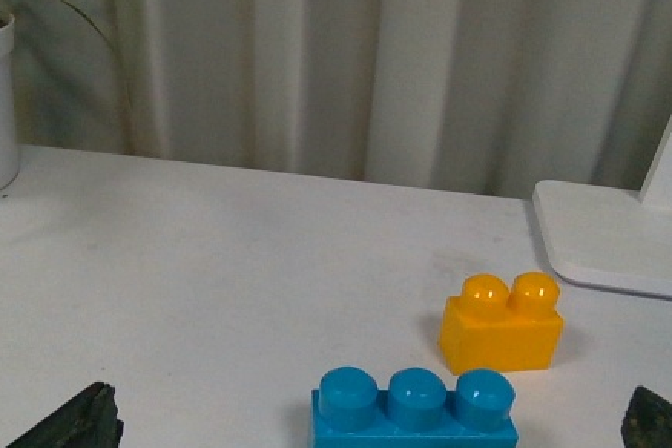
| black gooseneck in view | N |
| the blue brick located at <415, 428> approach depth from fingertips | 132 mm |
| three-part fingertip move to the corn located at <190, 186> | corn not visible |
